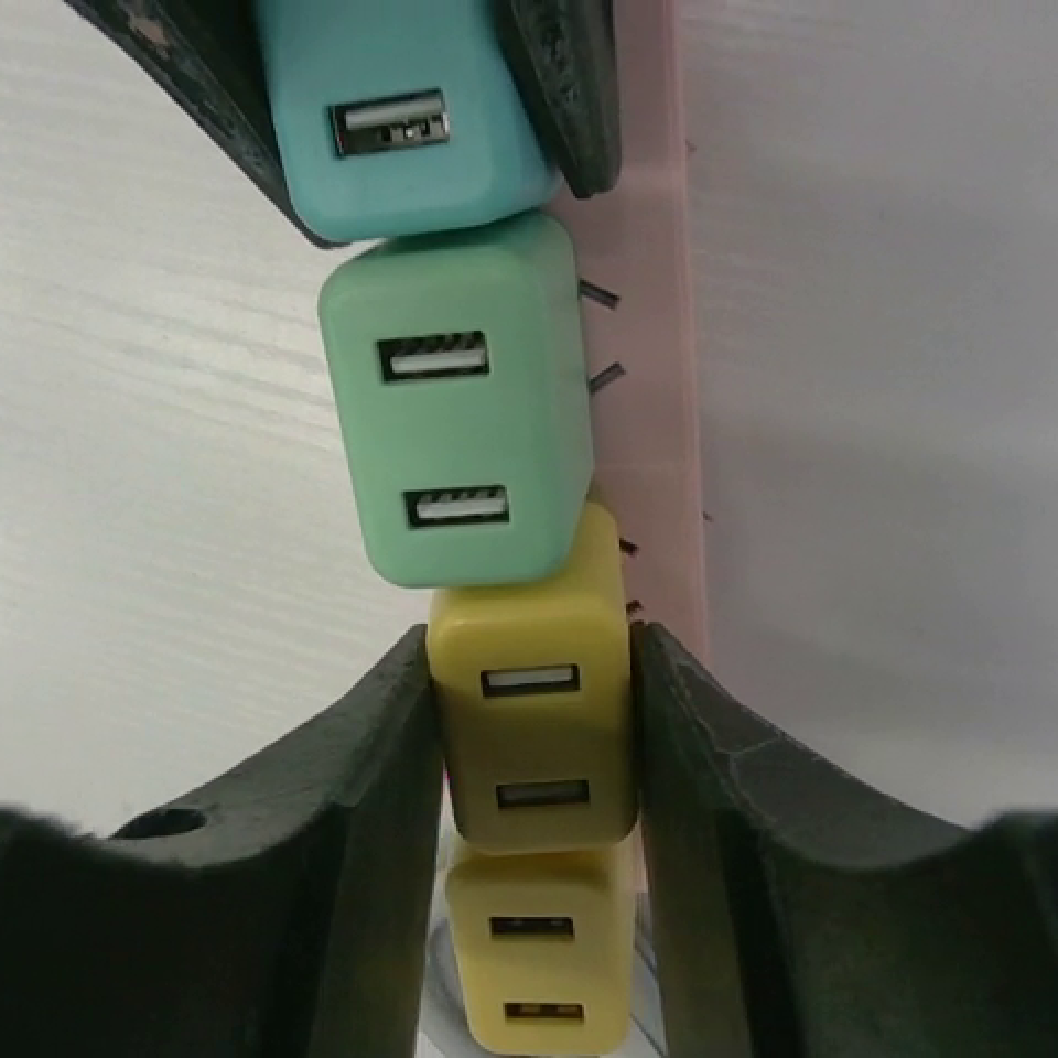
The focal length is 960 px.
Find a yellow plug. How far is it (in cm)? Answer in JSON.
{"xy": [541, 909], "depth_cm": 13.7}
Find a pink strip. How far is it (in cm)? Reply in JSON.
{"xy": [624, 225], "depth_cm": 17.9}
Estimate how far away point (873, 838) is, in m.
0.069
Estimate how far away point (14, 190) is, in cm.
19.3
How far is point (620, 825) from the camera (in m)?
0.133
